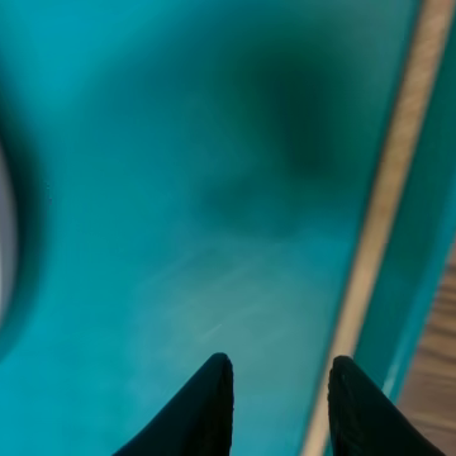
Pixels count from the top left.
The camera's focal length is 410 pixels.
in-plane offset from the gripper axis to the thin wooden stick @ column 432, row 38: right by 4 centimeters; up by 7 centimeters
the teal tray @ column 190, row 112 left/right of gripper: left
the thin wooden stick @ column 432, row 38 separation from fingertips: 9 centimeters
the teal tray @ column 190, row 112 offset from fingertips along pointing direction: 4 centimeters
